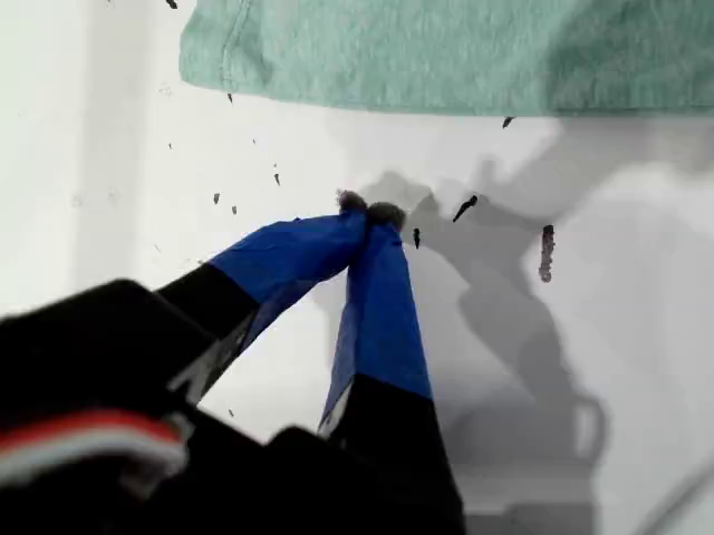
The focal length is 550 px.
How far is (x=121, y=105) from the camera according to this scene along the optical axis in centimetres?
22.9

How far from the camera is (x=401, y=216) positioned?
182 millimetres

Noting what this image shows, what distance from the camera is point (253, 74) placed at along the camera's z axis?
0.624ft

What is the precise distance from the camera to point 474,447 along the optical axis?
0.195 metres

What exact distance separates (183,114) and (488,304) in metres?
0.136

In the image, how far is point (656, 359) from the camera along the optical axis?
157 mm

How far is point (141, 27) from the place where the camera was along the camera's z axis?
0.214 m

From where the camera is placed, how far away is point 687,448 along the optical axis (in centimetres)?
16.0

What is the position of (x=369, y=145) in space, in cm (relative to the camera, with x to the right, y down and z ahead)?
(0.5, -4.1, 18.1)

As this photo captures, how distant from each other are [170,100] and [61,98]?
0.065 m

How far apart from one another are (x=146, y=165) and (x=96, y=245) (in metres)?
0.055

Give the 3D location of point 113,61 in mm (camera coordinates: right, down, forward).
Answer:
(-98, -84, 225)

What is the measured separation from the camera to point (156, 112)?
0.724 ft

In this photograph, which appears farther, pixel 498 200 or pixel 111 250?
pixel 111 250

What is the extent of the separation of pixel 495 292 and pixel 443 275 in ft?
0.058

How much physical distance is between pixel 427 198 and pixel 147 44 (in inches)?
5.05

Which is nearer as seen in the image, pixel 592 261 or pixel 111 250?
pixel 592 261

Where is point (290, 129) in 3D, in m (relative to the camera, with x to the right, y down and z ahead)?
(-0.022, -0.049, 0.194)

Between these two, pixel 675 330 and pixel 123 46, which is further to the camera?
pixel 123 46

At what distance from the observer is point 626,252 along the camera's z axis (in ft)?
0.499

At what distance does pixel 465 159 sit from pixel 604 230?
0.044 meters
